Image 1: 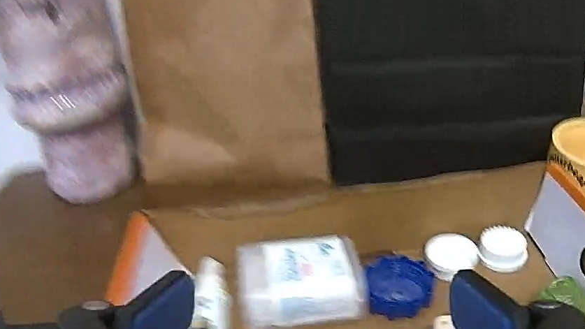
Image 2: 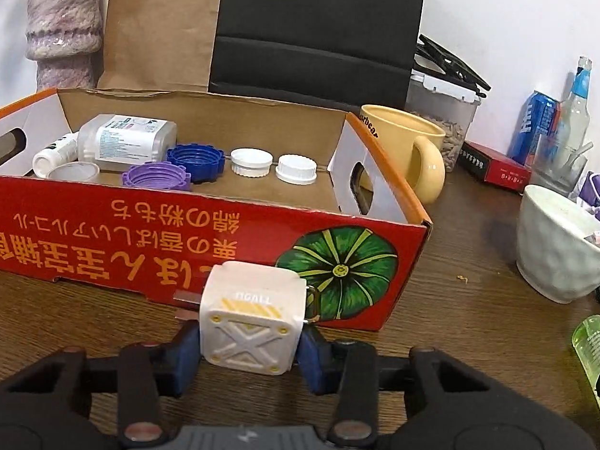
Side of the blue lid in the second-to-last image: right.
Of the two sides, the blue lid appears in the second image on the left.
